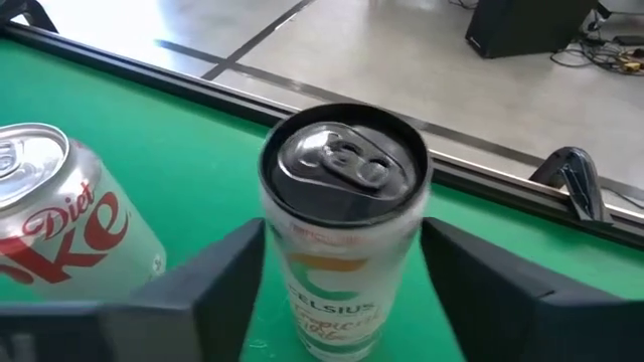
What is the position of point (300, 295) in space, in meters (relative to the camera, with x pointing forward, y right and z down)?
(0.128, -0.008, 0.044)

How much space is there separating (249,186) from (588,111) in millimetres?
1898

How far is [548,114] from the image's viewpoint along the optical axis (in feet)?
5.10

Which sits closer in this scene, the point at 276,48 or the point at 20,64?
the point at 20,64

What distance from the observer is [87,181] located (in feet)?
0.51

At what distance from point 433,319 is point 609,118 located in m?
1.89

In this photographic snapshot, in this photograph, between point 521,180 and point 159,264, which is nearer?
point 159,264

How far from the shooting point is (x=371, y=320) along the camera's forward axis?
0.14 meters

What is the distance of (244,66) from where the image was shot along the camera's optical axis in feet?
5.81

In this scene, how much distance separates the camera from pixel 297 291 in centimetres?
12.8

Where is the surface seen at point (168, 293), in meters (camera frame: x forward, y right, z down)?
(0.061, -0.028, 0.021)

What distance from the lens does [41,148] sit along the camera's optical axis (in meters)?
0.15

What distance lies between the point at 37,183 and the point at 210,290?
0.414 feet

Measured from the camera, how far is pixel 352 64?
179.8 centimetres

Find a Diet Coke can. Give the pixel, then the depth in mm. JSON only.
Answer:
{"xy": [60, 221], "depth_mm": 148}

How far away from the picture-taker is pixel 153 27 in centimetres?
202.9

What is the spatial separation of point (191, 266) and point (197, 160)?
0.835 feet
